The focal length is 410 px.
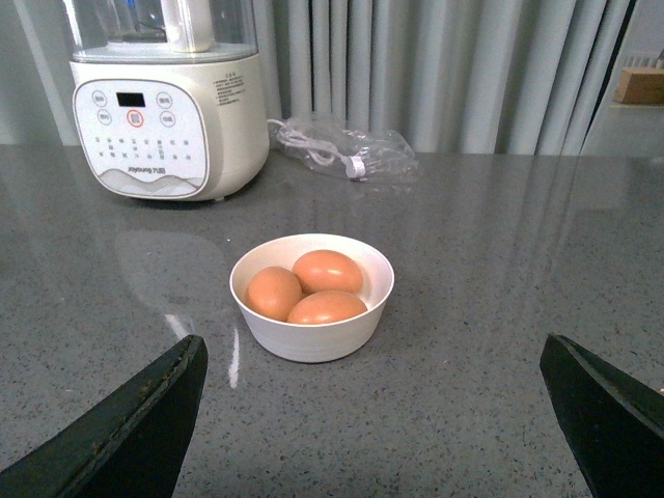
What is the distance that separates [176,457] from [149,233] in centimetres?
41.3

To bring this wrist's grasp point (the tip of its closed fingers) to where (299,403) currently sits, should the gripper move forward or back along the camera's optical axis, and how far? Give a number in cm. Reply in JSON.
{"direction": "forward", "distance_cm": 16.1}

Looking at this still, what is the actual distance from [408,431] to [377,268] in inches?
4.90

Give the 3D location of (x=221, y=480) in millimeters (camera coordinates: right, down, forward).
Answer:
(-59, 121, 218)

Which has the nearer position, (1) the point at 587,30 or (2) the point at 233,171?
(2) the point at 233,171

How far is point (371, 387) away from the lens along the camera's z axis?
0.890 feet

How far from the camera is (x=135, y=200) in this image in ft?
1.756

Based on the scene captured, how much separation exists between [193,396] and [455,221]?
1.425 feet

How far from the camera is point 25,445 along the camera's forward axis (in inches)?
9.26

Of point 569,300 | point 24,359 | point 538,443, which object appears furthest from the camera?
point 569,300

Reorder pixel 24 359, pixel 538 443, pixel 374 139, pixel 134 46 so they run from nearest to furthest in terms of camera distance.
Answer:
pixel 538 443 → pixel 24 359 → pixel 134 46 → pixel 374 139

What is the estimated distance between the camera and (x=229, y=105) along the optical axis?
0.463m

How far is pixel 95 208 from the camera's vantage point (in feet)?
1.694

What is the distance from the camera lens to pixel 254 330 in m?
0.284

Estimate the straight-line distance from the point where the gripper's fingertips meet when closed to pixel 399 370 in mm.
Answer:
196

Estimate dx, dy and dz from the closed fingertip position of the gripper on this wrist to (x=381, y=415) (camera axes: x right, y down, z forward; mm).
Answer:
(22, 76, 152)

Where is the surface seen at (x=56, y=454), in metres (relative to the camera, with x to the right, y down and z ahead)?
(-0.043, 0.031, 0.064)

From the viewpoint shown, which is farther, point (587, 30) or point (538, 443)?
point (587, 30)

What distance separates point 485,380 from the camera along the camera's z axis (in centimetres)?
27.7

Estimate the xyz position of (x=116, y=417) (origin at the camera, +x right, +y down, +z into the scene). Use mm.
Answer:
(-38, 28, 71)

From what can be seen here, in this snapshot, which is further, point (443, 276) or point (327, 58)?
point (327, 58)

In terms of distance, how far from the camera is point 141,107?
434 millimetres

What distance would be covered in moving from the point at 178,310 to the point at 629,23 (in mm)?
723

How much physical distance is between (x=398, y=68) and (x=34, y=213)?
1.853ft

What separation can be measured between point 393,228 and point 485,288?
0.136 metres

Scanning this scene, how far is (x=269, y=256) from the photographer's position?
0.336 meters

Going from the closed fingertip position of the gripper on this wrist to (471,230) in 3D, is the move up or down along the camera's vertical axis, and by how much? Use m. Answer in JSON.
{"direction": "up", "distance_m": 0.049}
